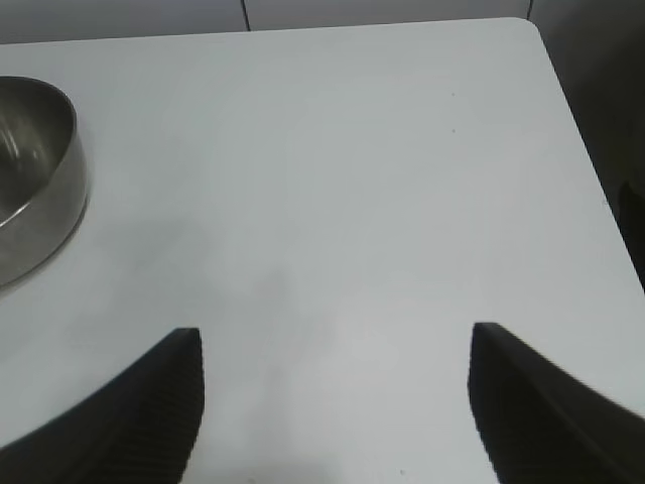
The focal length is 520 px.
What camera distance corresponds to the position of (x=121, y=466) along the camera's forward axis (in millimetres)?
79

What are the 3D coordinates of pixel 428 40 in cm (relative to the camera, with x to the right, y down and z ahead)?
(12.1, -22.3, 61.0)

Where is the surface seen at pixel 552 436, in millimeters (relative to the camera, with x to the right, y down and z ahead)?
(36, 32, 82)

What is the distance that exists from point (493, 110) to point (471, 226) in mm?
162

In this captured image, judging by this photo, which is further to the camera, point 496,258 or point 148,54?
point 148,54

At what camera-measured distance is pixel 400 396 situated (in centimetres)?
33.2

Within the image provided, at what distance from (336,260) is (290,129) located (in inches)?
6.63

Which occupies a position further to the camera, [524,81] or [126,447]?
[524,81]

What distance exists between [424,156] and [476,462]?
0.882ft

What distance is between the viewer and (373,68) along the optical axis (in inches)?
22.69

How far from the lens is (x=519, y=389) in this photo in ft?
0.310

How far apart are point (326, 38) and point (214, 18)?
0.461 ft

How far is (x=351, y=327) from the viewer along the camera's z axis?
0.364 m

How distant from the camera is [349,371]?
342 millimetres

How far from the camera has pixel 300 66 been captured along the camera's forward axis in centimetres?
58.0

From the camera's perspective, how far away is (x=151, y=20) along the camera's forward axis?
0.638 metres

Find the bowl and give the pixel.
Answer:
[36, 182]

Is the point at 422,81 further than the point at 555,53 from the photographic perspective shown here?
No
